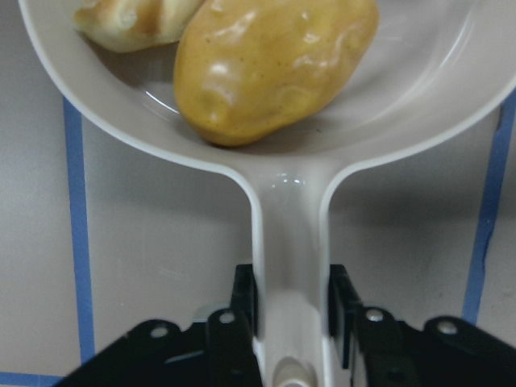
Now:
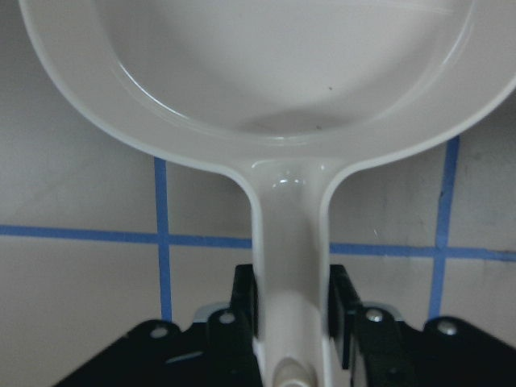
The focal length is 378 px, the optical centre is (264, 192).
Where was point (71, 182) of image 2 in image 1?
out of view
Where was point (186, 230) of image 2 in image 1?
hidden
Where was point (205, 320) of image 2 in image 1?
on the gripper
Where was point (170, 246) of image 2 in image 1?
out of view
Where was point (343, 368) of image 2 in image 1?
on the gripper
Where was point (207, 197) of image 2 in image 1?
hidden
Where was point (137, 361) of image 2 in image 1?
on the gripper
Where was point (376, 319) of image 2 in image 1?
on the gripper
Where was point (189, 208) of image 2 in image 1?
hidden
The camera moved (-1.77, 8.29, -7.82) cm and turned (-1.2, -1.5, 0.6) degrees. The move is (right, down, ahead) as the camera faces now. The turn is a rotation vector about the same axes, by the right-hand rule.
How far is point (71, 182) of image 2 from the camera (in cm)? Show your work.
Match in image 1: out of view, so can't triangulate
Depth: about 32.5 cm
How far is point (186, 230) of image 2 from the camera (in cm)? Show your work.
Match in image 1: hidden, so can't triangulate
Depth: about 32.9 cm
